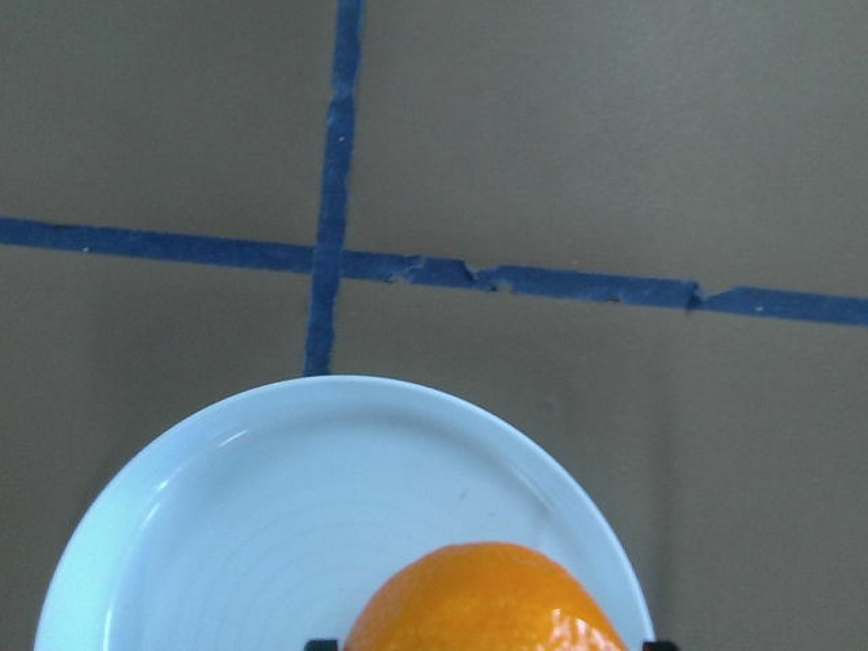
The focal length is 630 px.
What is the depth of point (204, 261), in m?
0.217
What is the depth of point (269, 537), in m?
0.206
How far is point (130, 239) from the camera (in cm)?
21.9
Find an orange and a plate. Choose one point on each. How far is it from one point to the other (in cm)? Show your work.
Orange: pixel (475, 596), depth ≈ 15.6 cm
Plate: pixel (251, 529), depth ≈ 20.7 cm
Offset in the image plane ≈ 7.0 cm
Depth offset = 20.7 − 15.6 = 5.1 cm
Total distance = √(offset in the image plane² + depth offset²) = √(7.0² + 5.1²) = 8.7 cm
